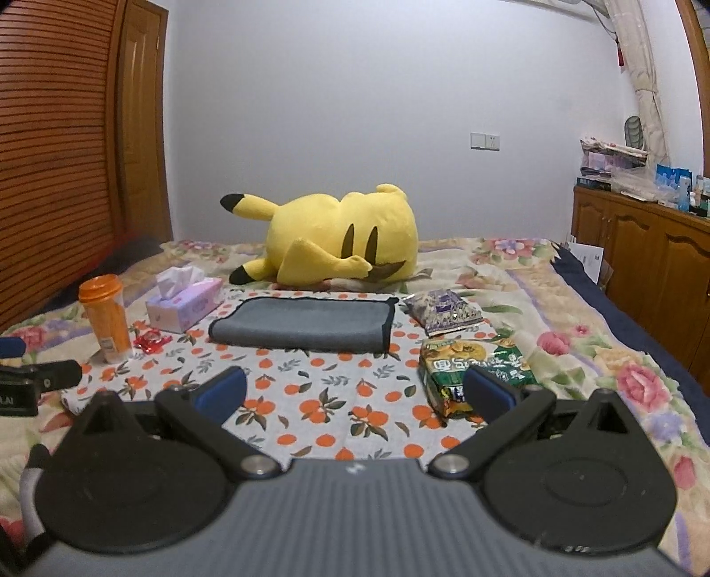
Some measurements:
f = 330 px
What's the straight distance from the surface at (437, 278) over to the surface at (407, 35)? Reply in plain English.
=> Approximately 1.52 metres.
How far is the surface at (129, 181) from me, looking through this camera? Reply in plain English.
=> It's 1.50 metres away.
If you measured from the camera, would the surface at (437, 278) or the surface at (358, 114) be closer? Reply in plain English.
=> The surface at (437, 278) is closer to the camera.
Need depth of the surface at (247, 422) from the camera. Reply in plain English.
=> Somewhere near 0.35 metres.
